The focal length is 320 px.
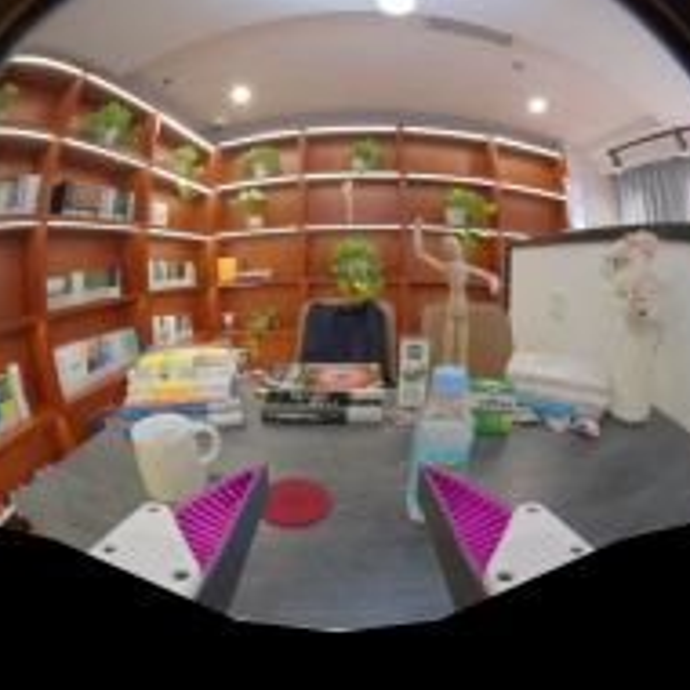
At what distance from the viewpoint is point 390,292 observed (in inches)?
99.27

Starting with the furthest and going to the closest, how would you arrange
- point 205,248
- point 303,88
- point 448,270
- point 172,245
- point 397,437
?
point 205,248 → point 172,245 → point 303,88 → point 448,270 → point 397,437

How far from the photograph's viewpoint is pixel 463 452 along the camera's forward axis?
0.886 feet

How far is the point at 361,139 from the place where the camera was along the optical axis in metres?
2.25

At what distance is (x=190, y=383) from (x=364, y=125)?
2.44 meters

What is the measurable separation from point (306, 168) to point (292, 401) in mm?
2382

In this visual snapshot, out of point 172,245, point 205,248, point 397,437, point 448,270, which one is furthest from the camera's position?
point 205,248

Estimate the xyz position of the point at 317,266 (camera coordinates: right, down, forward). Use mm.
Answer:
(-222, -640, 2542)

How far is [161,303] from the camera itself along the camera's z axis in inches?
82.46

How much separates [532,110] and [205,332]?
339.6 centimetres

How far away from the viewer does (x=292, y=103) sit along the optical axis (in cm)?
190.0

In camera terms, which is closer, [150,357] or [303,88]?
[150,357]

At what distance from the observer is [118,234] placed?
1.53 meters

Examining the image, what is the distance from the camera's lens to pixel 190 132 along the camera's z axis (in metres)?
1.82

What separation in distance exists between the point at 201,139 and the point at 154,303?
4.563 feet

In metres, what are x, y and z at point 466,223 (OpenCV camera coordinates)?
(0.952, -0.947, 2.221)

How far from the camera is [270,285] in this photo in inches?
101.44

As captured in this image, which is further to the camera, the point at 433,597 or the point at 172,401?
the point at 172,401

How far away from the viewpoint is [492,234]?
87.99 inches

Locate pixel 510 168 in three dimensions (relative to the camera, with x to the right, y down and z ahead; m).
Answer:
(1.454, -1.536, 2.173)

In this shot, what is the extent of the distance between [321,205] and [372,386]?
2.21 metres

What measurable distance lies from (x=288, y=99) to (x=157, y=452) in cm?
253.0
